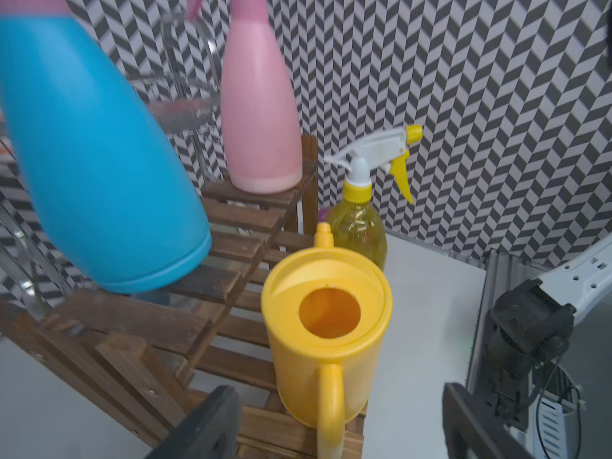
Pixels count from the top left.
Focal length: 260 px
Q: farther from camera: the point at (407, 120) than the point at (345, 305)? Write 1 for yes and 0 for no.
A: 1
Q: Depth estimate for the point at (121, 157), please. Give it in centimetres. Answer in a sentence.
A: The camera's distance to the point at (121, 157) comes out to 14.0 cm.
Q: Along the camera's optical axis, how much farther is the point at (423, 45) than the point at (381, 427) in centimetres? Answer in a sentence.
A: Along the optical axis, the point at (423, 45) is offset behind the point at (381, 427) by 16.7 cm.
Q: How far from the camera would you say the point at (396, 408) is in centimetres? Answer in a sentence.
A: The point at (396, 408) is at a depth of 36.1 cm.
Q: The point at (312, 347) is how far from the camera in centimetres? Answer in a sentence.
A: As far as I can tell, the point at (312, 347) is 14.5 cm from the camera.
